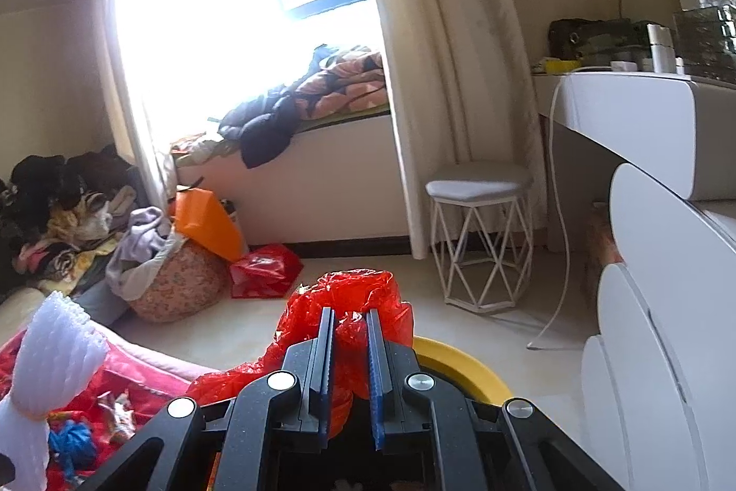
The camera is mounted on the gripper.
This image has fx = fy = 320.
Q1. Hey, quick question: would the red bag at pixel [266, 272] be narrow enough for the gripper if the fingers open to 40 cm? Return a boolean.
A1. true

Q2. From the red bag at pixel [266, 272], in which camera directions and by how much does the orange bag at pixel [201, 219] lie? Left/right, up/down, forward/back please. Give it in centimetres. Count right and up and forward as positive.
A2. [-31, 24, -4]

